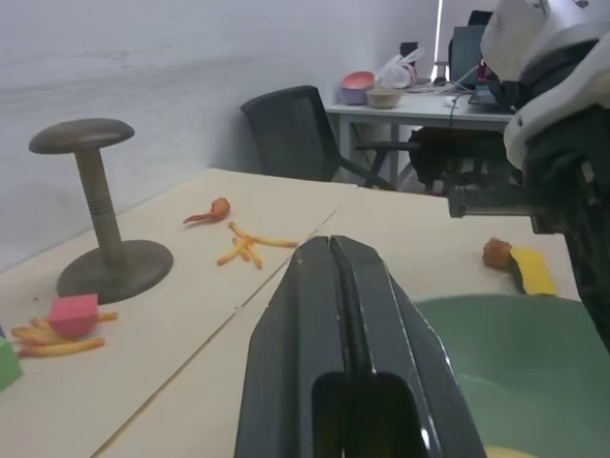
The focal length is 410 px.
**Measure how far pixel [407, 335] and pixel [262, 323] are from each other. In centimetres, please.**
2.5 cm.

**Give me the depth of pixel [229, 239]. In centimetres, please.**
57.6 cm.

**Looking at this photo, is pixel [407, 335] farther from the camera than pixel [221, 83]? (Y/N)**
N.

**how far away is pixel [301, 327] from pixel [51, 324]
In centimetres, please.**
40.0 cm.

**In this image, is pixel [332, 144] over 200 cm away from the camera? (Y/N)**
N.

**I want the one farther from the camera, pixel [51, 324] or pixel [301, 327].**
Pixel [51, 324].

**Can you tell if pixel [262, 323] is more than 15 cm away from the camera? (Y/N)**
N.

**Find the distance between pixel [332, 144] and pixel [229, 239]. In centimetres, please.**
64.2 cm.

